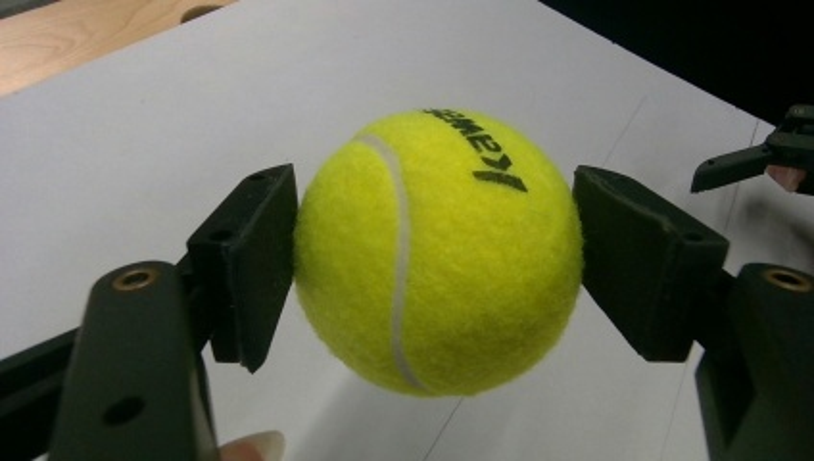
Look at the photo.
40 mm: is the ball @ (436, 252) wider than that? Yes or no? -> yes
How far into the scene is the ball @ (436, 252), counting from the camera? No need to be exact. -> The camera is 0.06 m from the ball @ (436, 252).
